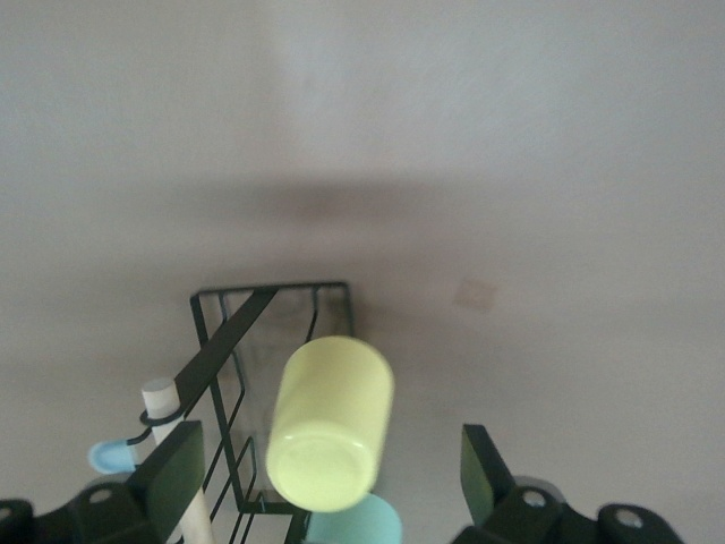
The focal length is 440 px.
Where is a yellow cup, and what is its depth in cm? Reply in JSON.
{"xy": [332, 422], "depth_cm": 20.9}
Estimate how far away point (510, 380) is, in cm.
36.4
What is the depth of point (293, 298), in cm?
35.7
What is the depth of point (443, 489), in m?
0.403
